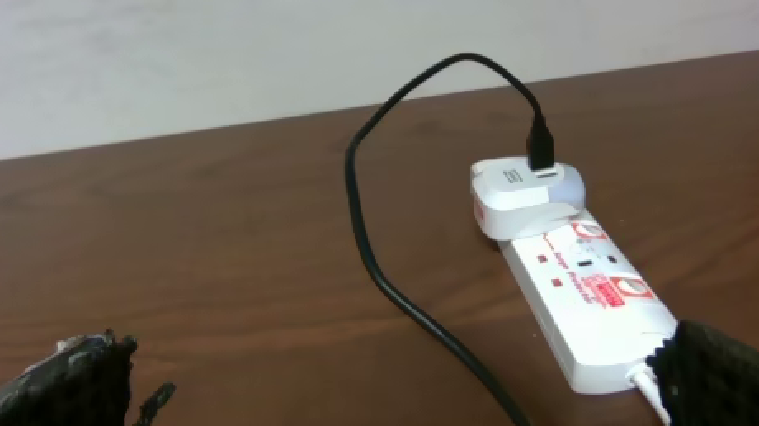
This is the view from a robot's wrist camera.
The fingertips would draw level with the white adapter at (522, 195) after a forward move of 233 mm.
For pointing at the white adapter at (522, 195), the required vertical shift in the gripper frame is down.
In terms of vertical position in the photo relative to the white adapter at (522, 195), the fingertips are further down.
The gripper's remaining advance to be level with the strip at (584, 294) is 174 mm.
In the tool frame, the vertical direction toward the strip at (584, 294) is down.
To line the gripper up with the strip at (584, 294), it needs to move 111 mm right.
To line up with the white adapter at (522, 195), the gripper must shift right.
